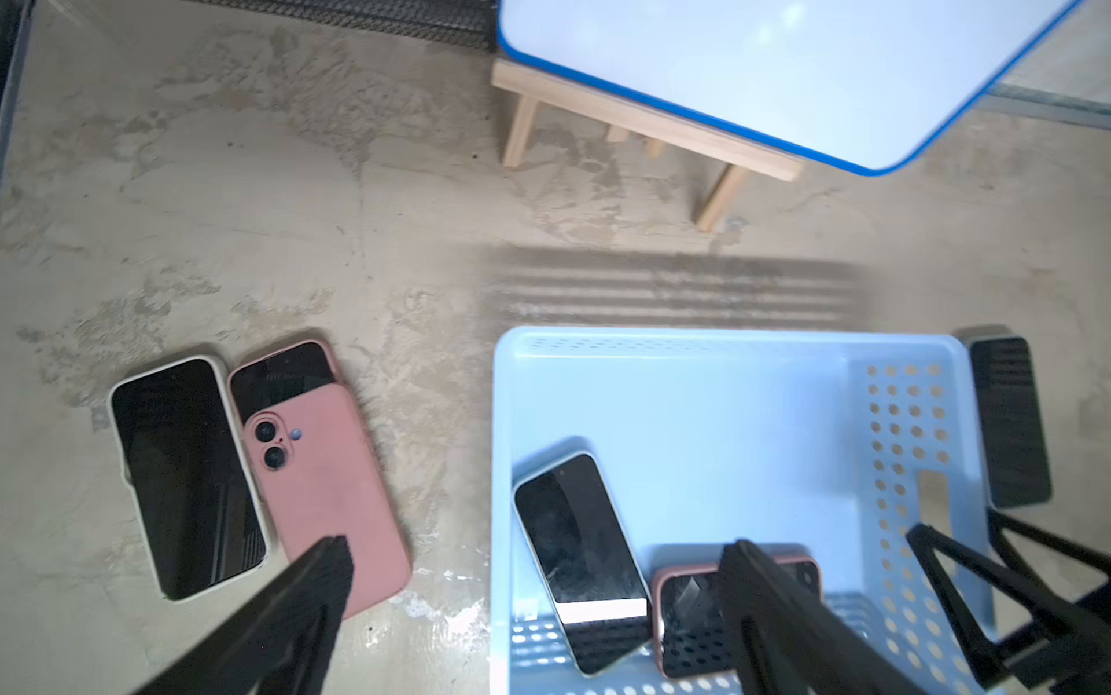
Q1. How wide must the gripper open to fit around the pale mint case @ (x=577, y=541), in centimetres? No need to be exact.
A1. 7 centimetres

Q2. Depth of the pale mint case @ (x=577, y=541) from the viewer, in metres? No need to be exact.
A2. 0.30 metres

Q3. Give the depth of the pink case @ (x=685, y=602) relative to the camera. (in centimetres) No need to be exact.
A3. 30 centimetres

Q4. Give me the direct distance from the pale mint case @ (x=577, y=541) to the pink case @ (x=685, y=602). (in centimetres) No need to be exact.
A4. 10 centimetres

